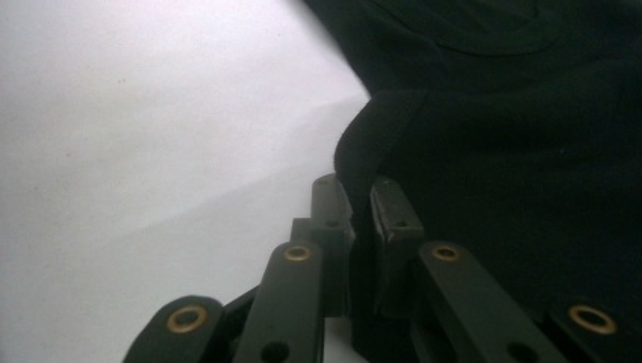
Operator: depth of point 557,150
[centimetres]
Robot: Approx. 13.3 cm
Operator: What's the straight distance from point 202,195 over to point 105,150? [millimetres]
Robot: Approx. 39 mm
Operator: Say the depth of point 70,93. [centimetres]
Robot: Approx. 12.4 cm
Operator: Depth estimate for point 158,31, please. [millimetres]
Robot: Approx. 144 mm
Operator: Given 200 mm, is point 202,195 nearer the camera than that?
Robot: Yes
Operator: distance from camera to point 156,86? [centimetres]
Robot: Approx. 13.2 cm
